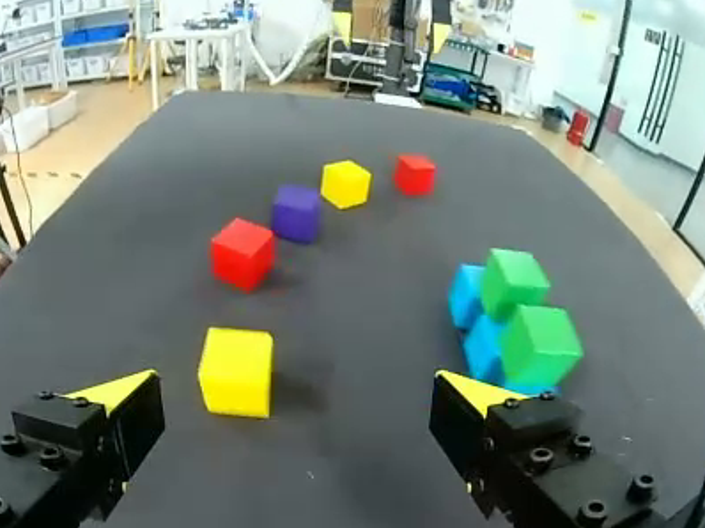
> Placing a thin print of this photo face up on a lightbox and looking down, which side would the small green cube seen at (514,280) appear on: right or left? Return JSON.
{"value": "right"}
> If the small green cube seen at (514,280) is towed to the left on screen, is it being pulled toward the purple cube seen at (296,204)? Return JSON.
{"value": "yes"}
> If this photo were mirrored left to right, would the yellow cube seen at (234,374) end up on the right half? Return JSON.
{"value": "yes"}
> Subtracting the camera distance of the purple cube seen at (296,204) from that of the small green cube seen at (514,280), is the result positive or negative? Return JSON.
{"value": "negative"}
